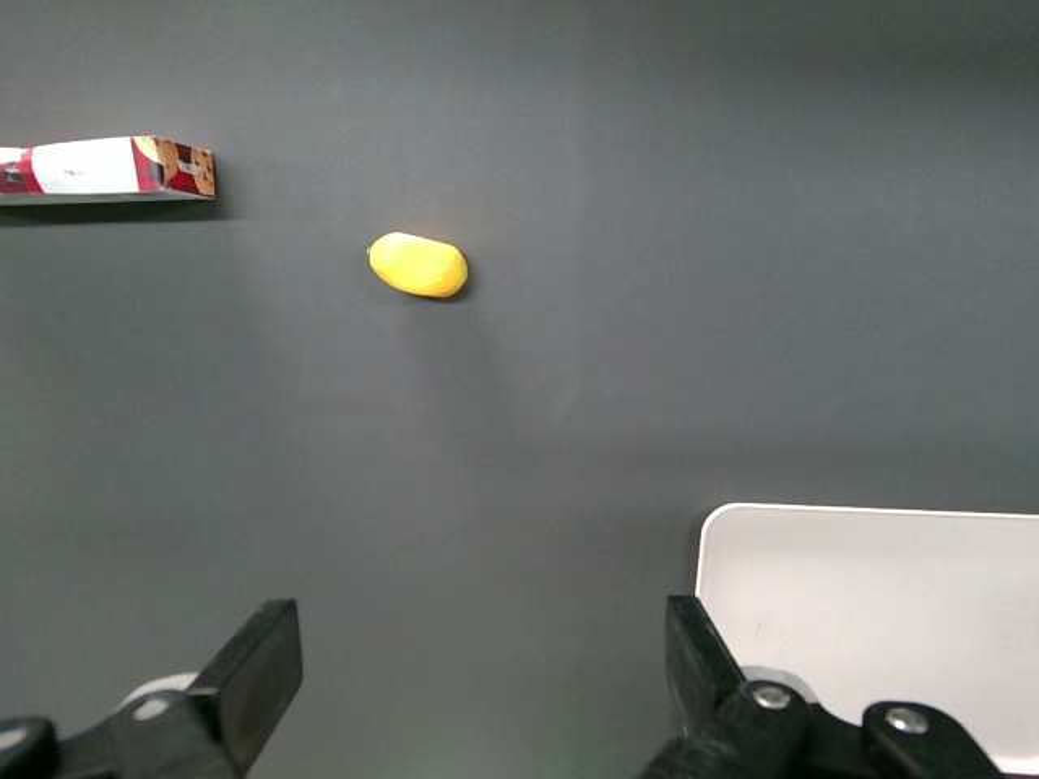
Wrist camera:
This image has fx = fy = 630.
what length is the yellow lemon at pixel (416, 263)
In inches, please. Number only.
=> 3.4
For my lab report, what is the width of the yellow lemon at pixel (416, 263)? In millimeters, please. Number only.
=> 50
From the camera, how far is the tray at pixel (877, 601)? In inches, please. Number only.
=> 24.1
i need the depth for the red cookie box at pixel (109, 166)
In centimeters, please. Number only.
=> 48.3
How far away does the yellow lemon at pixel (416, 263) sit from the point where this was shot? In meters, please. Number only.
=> 0.537
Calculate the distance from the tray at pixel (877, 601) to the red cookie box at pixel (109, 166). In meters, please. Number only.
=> 0.776
